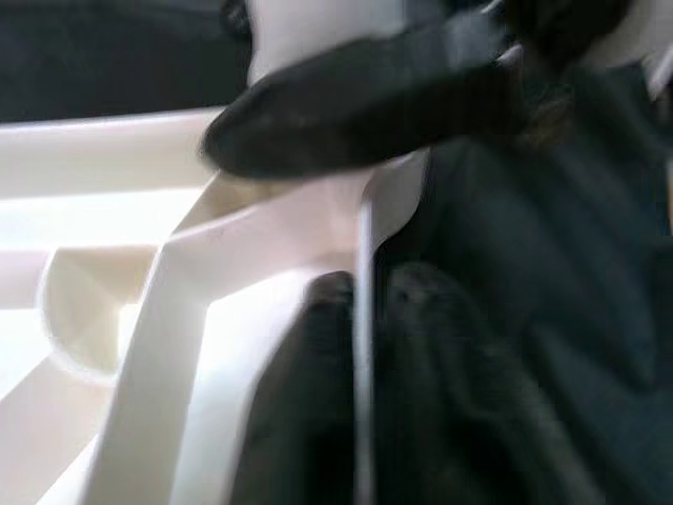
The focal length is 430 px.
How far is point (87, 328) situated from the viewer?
0.139 meters

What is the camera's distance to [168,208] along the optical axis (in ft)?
0.561

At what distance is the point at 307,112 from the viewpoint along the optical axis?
9.2 cm

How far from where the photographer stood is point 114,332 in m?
0.146

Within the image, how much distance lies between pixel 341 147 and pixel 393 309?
1.64 inches

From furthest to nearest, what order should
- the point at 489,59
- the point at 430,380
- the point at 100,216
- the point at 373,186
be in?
the point at 100,216 → the point at 373,186 → the point at 489,59 → the point at 430,380

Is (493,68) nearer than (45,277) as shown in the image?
Yes

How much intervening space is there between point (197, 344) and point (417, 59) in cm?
10.7

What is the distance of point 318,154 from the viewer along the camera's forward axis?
0.325 feet

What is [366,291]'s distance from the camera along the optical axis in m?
0.084

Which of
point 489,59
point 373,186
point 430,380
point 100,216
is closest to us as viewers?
point 430,380

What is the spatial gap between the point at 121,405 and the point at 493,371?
84mm

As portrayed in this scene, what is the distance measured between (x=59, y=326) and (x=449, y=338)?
4.72 inches

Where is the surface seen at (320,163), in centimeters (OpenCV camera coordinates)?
(-0.5, -2.1, 10.2)

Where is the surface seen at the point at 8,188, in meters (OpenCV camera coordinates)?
(-0.139, -0.026, 0.178)

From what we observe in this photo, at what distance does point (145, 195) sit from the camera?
0.178 meters

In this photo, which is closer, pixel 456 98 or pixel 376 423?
pixel 376 423

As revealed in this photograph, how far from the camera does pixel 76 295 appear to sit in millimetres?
140

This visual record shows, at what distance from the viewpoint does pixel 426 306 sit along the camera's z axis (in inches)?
2.88

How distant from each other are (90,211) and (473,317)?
0.167 meters

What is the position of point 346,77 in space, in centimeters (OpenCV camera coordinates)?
(0.1, -3.6, 9.0)

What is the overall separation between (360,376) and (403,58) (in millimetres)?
62
